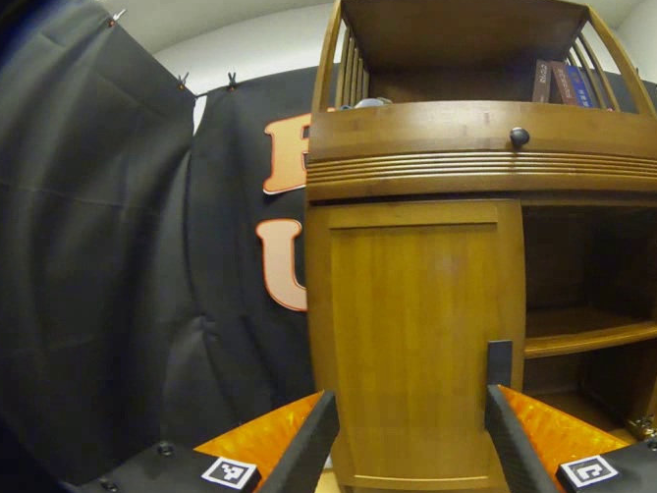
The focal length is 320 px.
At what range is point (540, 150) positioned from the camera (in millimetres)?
321

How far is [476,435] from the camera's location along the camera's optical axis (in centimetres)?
31.0

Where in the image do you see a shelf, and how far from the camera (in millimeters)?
[593,335], 332 millimeters

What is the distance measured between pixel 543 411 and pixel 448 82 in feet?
3.265

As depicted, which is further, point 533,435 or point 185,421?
point 185,421

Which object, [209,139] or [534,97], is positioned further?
[209,139]

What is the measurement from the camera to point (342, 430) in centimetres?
38.0

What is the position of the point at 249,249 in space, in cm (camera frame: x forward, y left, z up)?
(105.0, 27.0, -1.3)

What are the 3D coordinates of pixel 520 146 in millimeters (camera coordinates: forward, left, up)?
(328, -237, 150)

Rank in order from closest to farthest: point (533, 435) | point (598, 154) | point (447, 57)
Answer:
point (533, 435)
point (598, 154)
point (447, 57)

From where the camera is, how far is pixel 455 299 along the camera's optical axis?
344 mm

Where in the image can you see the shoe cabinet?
(490,168)

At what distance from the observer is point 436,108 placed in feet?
1.215

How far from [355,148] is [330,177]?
0.055m

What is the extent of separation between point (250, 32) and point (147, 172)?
1335 millimetres

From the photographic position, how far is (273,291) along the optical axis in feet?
3.292

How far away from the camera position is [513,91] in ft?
2.326

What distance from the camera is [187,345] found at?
946mm

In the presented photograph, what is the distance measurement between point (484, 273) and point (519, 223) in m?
0.081
